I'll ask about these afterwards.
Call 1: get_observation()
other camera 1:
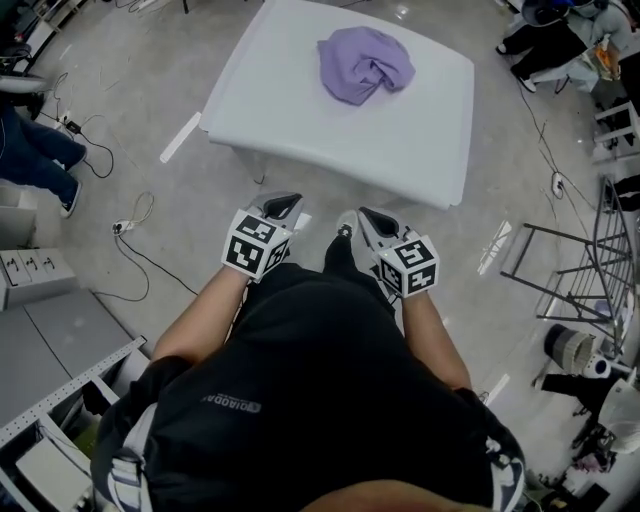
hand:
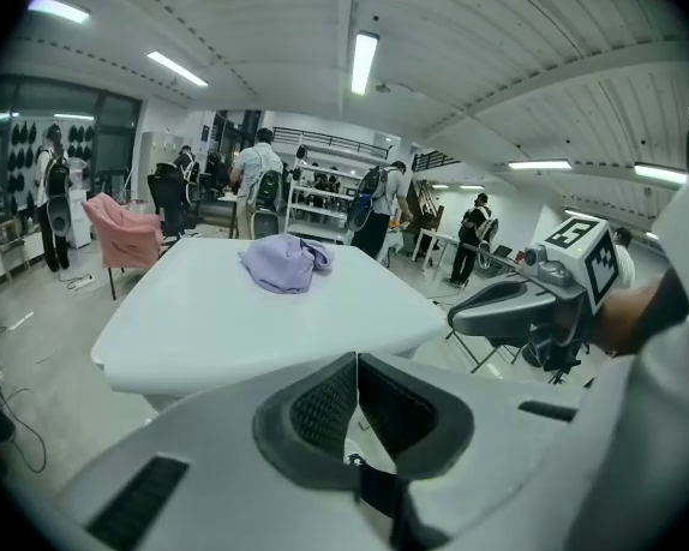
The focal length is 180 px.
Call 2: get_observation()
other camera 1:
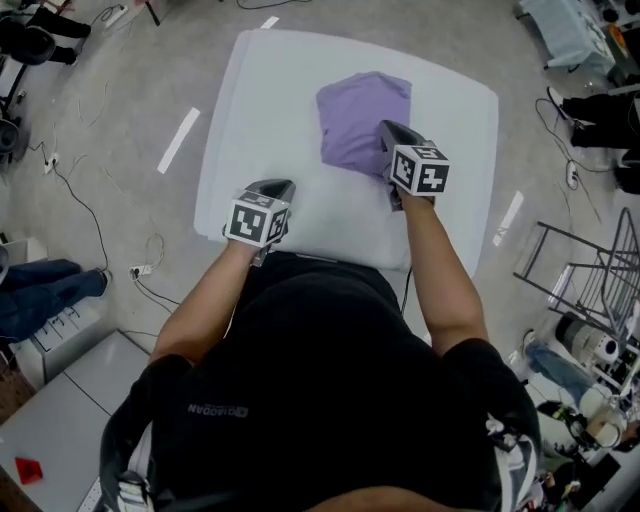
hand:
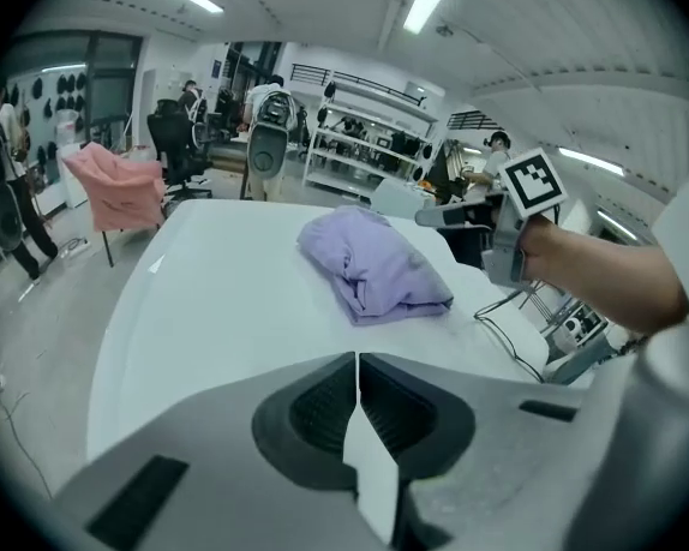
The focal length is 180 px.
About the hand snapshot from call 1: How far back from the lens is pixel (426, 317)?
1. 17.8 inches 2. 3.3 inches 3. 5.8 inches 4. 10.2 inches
1.
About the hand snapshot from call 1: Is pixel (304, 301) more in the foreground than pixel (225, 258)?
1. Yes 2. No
1.
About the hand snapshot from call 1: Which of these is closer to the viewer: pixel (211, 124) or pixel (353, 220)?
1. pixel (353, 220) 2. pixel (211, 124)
1.
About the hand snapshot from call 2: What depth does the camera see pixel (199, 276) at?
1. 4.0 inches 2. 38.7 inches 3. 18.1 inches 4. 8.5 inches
4.
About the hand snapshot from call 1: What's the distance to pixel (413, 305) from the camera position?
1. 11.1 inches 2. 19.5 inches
2.
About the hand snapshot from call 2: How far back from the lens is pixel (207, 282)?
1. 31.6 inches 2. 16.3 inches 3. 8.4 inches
3.
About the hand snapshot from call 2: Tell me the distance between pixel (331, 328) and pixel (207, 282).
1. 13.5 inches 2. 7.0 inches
2.
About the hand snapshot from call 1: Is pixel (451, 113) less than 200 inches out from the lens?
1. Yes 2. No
1.
